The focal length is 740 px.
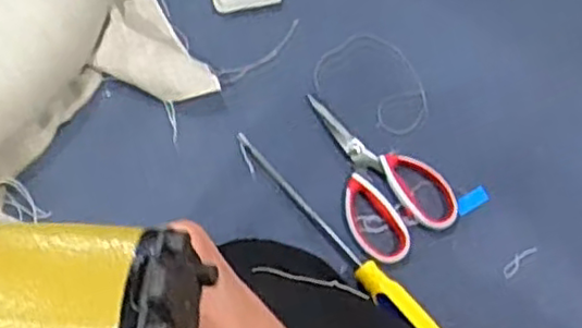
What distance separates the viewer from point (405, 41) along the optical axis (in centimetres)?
79.6

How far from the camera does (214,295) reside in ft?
0.948

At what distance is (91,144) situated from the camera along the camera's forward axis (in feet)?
2.487

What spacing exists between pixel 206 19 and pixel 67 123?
0.616 ft

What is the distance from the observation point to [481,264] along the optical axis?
0.729 meters

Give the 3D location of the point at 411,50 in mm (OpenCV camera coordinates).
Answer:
(128, -120, 793)

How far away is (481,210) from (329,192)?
0.510 feet

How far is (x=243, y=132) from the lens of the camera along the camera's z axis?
2.497 ft

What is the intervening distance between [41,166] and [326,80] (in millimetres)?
309

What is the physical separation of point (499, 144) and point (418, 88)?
0.336 feet

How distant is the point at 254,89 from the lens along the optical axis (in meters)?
0.778

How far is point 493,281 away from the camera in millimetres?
725

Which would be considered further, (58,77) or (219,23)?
(219,23)

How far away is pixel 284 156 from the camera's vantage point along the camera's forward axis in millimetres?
755

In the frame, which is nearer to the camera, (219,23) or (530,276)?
(530,276)

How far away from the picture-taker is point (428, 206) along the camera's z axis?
0.741m

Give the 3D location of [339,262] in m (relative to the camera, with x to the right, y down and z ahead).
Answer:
(0.047, 0.096, 0.715)

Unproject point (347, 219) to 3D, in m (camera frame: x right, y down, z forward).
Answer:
(0.056, 0.056, 0.734)

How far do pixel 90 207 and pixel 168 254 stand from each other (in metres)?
0.531

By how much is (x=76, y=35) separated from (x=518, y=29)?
0.459 meters
